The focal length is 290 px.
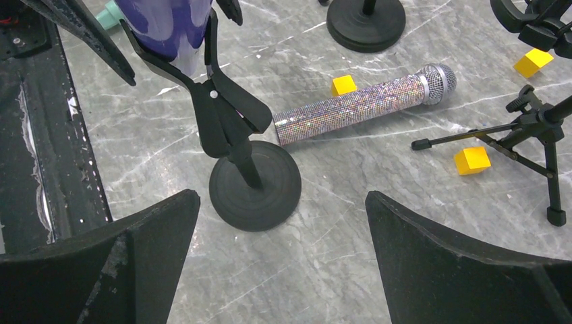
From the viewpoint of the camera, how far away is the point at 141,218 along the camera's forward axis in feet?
0.335

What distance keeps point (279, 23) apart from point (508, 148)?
1.148 ft

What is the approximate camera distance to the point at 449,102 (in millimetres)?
389

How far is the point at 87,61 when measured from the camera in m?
0.430

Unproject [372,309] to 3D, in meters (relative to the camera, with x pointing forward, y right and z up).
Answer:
(0.307, 0.086, -0.157)

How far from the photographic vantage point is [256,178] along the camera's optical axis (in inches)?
12.88

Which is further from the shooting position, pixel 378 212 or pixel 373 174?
pixel 373 174

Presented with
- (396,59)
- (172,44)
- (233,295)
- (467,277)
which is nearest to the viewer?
(467,277)

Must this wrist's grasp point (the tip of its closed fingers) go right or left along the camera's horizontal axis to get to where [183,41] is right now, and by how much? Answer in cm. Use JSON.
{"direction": "left", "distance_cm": 4.3}

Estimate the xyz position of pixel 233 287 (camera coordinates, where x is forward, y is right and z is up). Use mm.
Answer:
(319, -64, -138)

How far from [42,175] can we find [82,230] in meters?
0.096

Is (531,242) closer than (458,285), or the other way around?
(458,285)

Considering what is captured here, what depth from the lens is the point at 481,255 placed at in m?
0.067

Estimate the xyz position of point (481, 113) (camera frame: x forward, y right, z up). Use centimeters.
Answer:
(38.1, 25.0, 6.2)

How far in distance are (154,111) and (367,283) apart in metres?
0.345

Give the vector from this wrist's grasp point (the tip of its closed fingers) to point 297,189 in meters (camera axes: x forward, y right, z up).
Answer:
(0.199, 0.013, -0.015)

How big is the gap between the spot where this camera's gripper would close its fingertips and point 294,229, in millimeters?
198

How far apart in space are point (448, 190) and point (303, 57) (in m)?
0.261

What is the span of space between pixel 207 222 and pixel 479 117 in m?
0.371

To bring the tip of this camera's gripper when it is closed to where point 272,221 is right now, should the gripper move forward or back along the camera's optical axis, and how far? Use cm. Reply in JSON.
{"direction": "forward", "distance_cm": 18.6}

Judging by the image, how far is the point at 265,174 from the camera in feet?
1.168

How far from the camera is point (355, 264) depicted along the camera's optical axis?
32.3 cm

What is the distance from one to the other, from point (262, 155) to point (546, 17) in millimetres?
281

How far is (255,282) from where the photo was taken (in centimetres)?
32.0

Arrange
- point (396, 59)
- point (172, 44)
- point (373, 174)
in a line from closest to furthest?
point (172, 44)
point (373, 174)
point (396, 59)

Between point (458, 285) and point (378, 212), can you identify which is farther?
point (378, 212)

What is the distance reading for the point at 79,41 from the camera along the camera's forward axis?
0.443m
